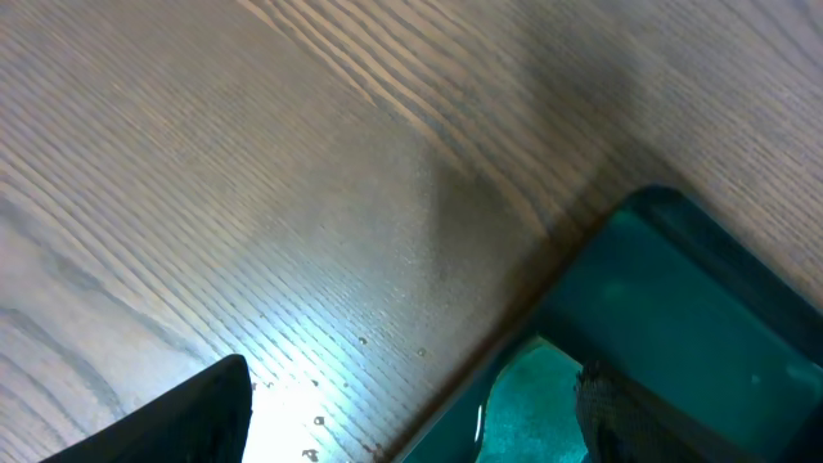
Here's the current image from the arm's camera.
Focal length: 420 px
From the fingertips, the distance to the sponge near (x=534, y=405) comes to 0.152m.
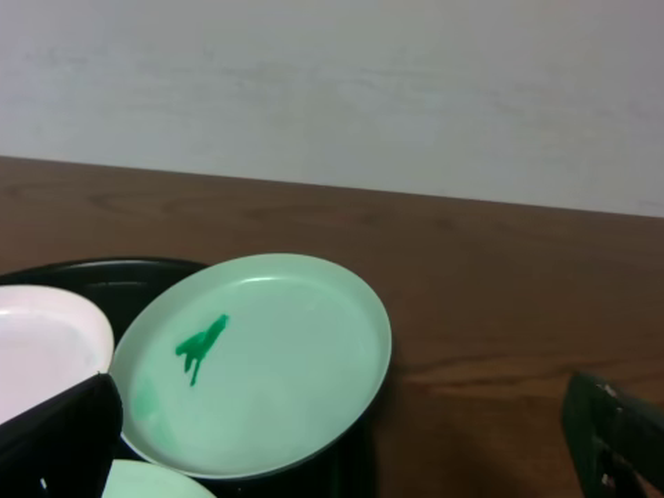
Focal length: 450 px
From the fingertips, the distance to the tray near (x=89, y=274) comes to 0.349m.
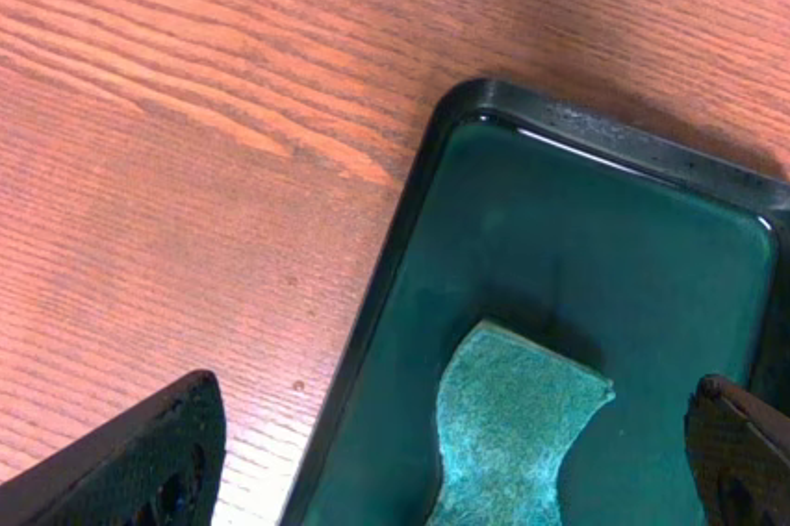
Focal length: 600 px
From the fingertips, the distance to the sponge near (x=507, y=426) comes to 0.167m.
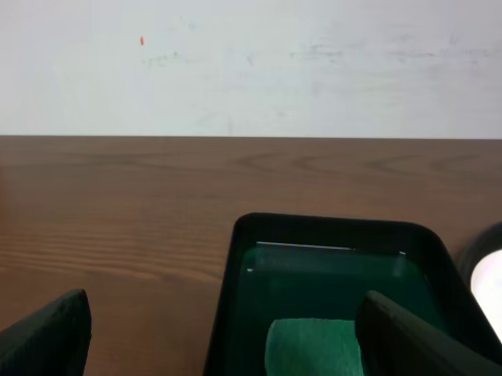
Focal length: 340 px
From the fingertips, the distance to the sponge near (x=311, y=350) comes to 0.159m.
